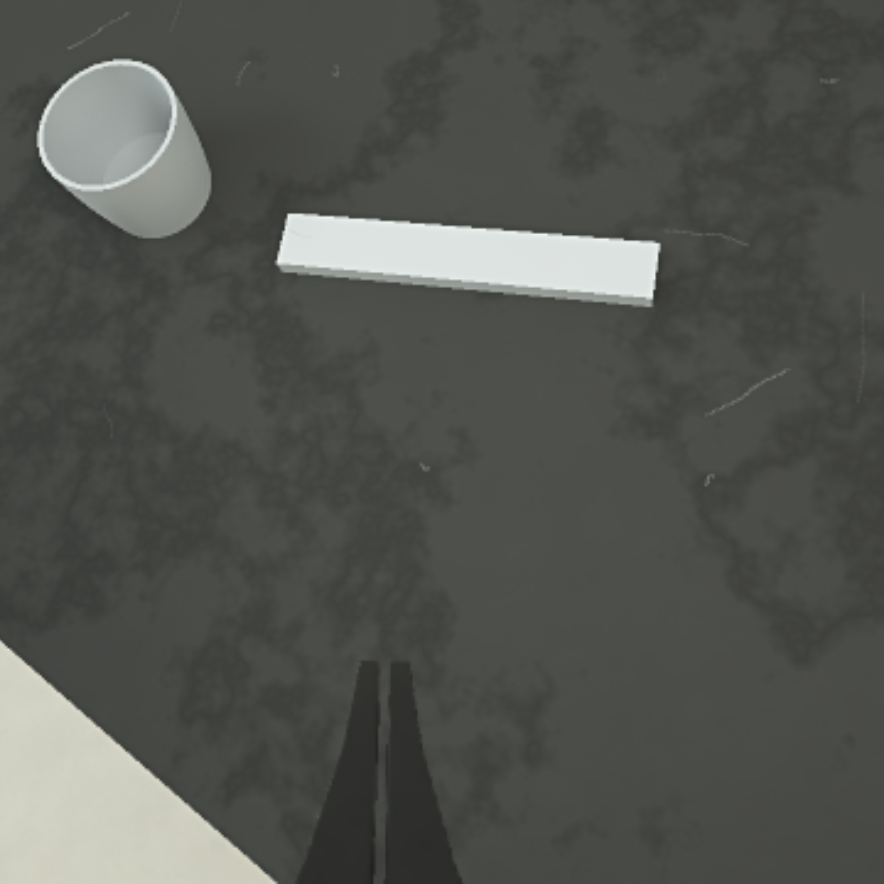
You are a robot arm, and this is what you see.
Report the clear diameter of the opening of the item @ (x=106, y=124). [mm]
43 mm.
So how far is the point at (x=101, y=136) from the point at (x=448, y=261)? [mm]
128 mm.
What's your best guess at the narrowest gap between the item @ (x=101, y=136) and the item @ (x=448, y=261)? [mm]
32 mm.
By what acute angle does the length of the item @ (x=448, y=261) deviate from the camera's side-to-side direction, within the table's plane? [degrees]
10 deg.
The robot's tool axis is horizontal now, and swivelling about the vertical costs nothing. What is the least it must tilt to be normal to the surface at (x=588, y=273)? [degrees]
90 deg.
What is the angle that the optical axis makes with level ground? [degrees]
72 deg.
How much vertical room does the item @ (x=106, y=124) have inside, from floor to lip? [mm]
32 mm.
